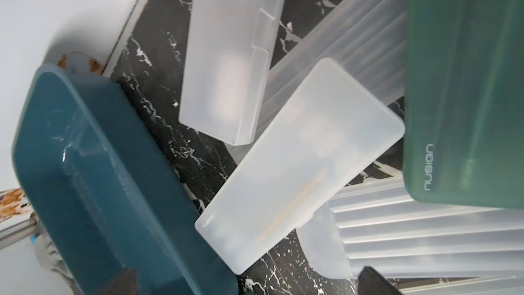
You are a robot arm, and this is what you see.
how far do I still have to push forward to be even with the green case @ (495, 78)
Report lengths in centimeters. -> about 5.8 centimeters
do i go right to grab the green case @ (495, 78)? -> yes
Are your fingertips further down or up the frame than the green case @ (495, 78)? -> down
